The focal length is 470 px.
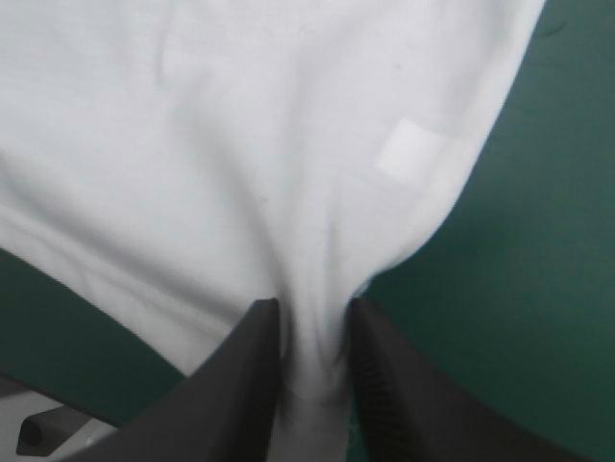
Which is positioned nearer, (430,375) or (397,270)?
(430,375)

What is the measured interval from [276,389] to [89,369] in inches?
5.49

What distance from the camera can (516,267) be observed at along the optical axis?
0.568 ft

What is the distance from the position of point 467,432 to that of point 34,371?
8.61 inches

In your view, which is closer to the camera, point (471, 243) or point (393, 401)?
point (393, 401)

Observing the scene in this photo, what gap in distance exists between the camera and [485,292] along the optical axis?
177mm

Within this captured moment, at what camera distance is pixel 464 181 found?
16.6cm

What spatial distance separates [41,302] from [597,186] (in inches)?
8.92

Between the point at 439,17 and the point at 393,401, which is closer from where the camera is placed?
the point at 393,401

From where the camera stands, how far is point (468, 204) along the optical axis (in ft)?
0.565

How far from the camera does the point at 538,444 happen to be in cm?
6.3

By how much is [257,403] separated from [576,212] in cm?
13.5

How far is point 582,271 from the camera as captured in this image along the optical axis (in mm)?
169

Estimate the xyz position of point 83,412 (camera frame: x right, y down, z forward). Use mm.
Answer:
(-103, 94, 221)

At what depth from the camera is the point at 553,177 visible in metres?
0.166

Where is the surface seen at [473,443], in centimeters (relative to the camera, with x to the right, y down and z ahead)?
(2.2, 3.0, 6.2)

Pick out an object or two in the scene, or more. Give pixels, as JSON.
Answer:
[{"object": "T-shirt", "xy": [241, 144]}]

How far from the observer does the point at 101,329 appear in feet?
0.687
